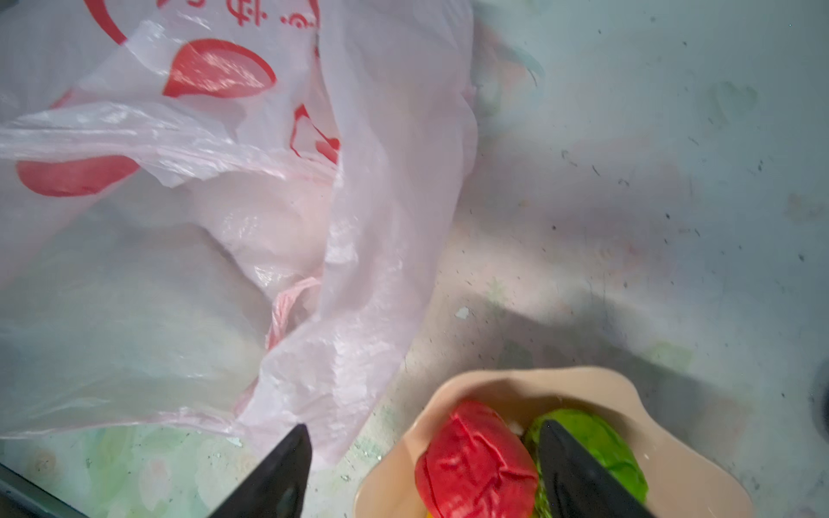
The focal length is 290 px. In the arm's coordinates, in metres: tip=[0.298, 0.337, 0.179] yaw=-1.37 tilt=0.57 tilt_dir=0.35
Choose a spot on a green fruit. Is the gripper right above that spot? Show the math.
Green fruit: at (591, 430)
Going straight down, the gripper lands at: (435, 348)
Gap right in the image ~ 0.102 m
Gap up in the image ~ -0.036 m
Image right, in the arm's axes = (cos(yaw), sin(yaw)) = (cos(-1.37), sin(-1.37)) = (0.199, -0.980)
Image up, in the arm's axes = (-sin(yaw), cos(yaw)) = (0.980, 0.199)
Move = gap right * image right + gap up * image up = 0.102 * (0.199, -0.980) + (-0.036) * (0.980, 0.199) = (-0.015, -0.107) m
New position = tip + move = (0.298, 0.337) + (-0.015, -0.107) = (0.283, 0.230) m
Length of the move = sqrt((-0.015)**2 + (-0.107)**2) = 0.108 m
Lined up (within 0.02 m)? 0.108 >= 0.02, so no
